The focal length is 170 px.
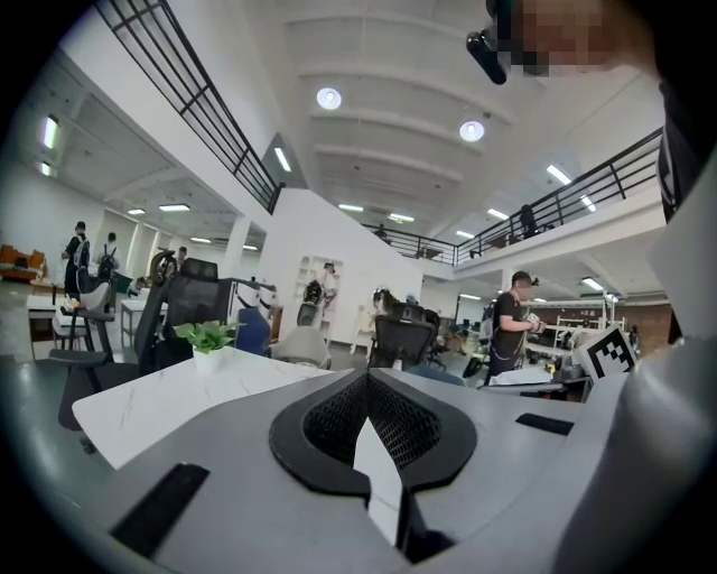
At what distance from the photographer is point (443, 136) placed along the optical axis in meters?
3.593

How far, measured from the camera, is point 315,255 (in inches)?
139.86

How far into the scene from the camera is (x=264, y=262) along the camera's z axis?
137.25 inches

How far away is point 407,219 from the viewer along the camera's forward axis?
24.484 feet

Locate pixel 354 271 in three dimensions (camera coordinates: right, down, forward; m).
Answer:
(-0.159, -0.305, 3.642)

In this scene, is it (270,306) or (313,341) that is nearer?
(313,341)

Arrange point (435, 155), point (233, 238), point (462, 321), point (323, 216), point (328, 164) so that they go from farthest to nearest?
1. point (462, 321)
2. point (328, 164)
3. point (435, 155)
4. point (323, 216)
5. point (233, 238)

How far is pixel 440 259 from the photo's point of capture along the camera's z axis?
550.4cm

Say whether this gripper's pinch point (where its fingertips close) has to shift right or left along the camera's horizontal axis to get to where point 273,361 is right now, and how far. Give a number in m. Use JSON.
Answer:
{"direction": "left", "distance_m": 0.404}

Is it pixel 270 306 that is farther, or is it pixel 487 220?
pixel 487 220

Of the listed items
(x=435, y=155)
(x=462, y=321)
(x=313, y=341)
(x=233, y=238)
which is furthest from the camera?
(x=462, y=321)

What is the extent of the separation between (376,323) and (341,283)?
225.1cm

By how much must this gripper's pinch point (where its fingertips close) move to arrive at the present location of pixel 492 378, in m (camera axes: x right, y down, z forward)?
(0.966, 0.639, 0.880)

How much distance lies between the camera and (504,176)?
13.048 feet

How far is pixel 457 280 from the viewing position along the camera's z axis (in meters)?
5.238

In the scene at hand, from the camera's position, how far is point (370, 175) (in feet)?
18.438

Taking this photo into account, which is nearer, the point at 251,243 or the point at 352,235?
the point at 352,235

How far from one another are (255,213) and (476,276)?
5813 millimetres

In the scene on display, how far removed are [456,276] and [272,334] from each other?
5430 mm

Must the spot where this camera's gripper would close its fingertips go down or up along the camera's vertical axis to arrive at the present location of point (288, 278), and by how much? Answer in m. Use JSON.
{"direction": "up", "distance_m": 0.211}

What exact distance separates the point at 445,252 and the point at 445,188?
2475 mm

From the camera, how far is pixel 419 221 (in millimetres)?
7550

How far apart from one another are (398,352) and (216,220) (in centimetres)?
509.3

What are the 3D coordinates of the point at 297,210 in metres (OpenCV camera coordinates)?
(-1.535, -1.807, 3.703)

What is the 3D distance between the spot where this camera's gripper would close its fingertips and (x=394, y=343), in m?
1.429

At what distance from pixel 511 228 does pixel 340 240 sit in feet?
13.205

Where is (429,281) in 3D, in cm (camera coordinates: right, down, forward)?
(243.0, -14.3, 584.9)
